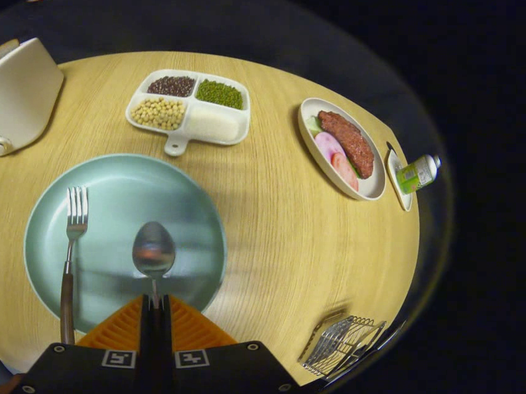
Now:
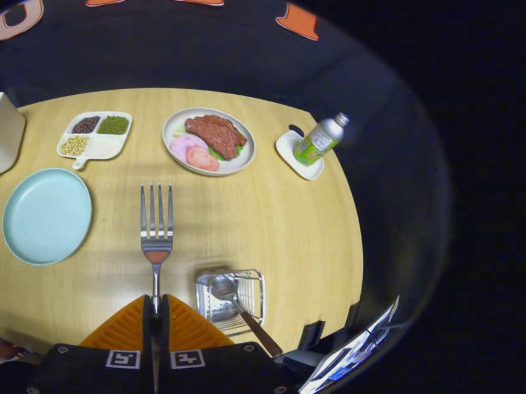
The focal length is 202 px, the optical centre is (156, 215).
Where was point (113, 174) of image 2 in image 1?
[234, 172]
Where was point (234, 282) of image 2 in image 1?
[344, 332]
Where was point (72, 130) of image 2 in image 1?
[149, 89]
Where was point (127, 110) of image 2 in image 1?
[230, 78]
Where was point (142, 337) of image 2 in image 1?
on the gripper
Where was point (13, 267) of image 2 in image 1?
[43, 313]
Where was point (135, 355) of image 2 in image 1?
on the gripper
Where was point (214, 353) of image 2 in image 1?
on the gripper
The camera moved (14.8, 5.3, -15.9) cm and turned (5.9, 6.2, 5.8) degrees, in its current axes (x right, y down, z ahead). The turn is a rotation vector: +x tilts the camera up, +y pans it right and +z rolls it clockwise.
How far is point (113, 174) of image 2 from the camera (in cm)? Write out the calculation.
In image 1: (234, 172)
Lens distortion: too large to triangulate
Depth by eye ≈ 38.7 cm
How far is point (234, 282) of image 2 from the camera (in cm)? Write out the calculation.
In image 1: (344, 332)
Lens distortion: too large to triangulate
Depth by eye ≈ 30.0 cm
